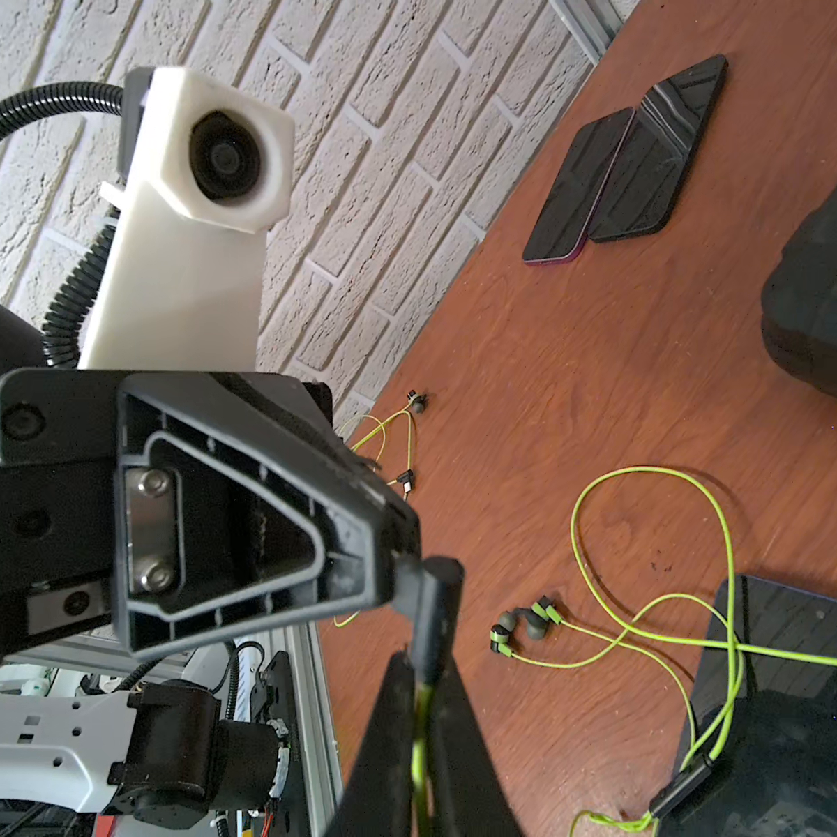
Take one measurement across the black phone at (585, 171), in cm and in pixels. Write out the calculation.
Real span: about 14.6 cm
Edge pixels: (546, 263), (610, 114)
Span in the image = sqrt((610 - 546)^2 + (263 - 114)^2) = 162 px
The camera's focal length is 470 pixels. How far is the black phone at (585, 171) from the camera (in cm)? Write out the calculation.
Depth = focal length * real span / span in the image = 470 * 14.6 / 162 = 42.4 cm
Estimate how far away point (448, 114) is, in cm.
56.4
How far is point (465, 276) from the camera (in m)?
0.55
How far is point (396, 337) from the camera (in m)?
0.64
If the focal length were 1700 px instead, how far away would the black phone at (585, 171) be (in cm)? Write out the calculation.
Depth = focal length * real span / span in the image = 1700 * 14.6 / 162 = 153.2 cm
